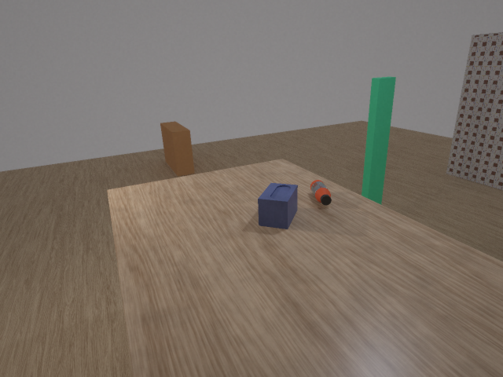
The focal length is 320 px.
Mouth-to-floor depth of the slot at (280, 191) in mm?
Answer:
5
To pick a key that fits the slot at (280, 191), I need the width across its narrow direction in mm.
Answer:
39
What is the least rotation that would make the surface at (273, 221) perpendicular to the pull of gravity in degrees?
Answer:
90
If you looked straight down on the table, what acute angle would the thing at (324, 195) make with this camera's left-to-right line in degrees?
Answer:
88
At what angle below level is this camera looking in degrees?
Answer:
21
